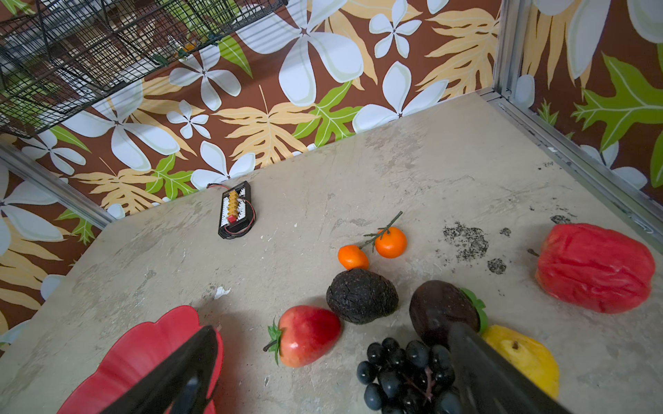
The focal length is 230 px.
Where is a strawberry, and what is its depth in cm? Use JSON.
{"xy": [305, 335], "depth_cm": 25.6}
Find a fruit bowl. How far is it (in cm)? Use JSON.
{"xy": [153, 339], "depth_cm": 33.5}
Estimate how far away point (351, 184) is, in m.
0.455
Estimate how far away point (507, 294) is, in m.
0.252
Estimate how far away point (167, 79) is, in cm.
51.6
